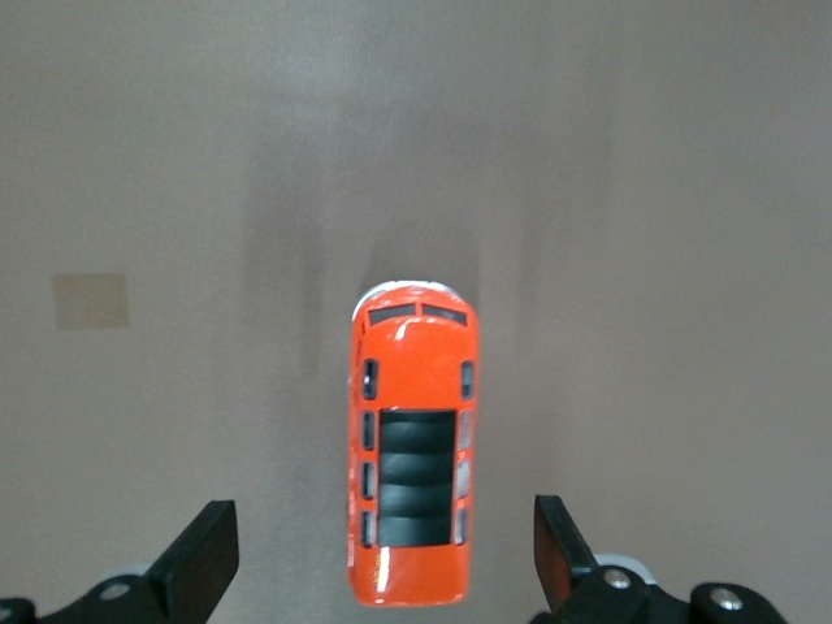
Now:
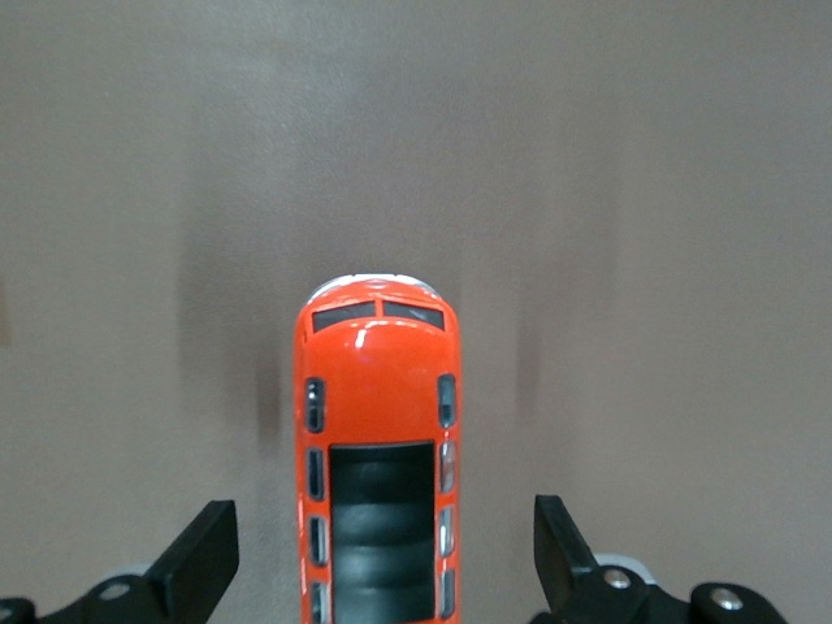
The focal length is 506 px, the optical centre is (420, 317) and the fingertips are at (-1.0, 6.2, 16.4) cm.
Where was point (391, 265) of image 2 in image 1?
[424, 273]
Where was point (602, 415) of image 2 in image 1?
[593, 402]
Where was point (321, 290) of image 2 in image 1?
[372, 293]
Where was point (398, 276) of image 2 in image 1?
[431, 283]
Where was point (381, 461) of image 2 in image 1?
[416, 422]
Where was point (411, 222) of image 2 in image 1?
[441, 240]
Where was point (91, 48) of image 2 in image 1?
[200, 99]
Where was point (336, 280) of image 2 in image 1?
[382, 285]
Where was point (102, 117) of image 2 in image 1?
[204, 152]
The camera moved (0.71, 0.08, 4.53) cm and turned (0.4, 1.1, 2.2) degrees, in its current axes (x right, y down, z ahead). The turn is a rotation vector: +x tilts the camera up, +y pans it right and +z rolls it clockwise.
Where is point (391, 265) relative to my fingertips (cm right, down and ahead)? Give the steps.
Match in image 1: (424, 273)
Lens distortion: small
With the camera's turn undone = (424, 273) rotated by (-0.4, -1.1, -2.2) degrees = (413, 277)
Shift in x = 413 - 391 = 22 px
Pixels from centre = 413 - 420 = -7 px
Depth = (focal length · move right - pixels from centre · move ahead) / shift = (506 · 0.71 - (-7) · 4.53) / 22 = (359.26 - (-31.71)) / 22 = 390.97 / 22 = 17.8 cm
Right of the camera = (x - centre x) · depth / focal length = (391 - 420) · 17.8 / 506 = -1.0 cm
Down from the camera = (y - centre y) · depth / focal length = (265 - 317) · 17.8 / 506 = -1.8 cm
Offset = (right, down, depth) - fingertips = (-1.0, -1.8, 17.8) - (-1.0, 6.2, 16.4) = (0.0, -8.0, 1.4) cm
Between the fingers? no
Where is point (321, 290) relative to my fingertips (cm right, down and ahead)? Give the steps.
Match in image 1: (372, 293)
Lens distortion: small
With the camera's turn undone = (372, 293) rotated by (-0.4, -1.1, -2.2) degrees = (361, 299)
Shift in x = 361 - 321 = 40 px
Pixels from centre = 361 - 420 = -59 px
Depth = (focal length · move right - pixels from centre · move ahead) / shift = (506 · 0.71 - (-59) · 4.53) / 40 = (359.26 - (-267.27)) / 40 = 626.53 / 40 = 15.7 cm
Right of the camera = (x - centre x) · depth / focal length = (321 - 420) · 15.7 / 506 = -3.1 cm
Down from the camera = (y - centre y) · depth / focal length = (290 - 317) · 15.7 / 506 = -0.8 cm
Offset = (right, down, depth) - fingertips = (-3.1, -0.8, 15.7) - (-1.0, 6.2, 16.4) = (-2.1, -7.0, -0.7) cm
Between the fingers? no
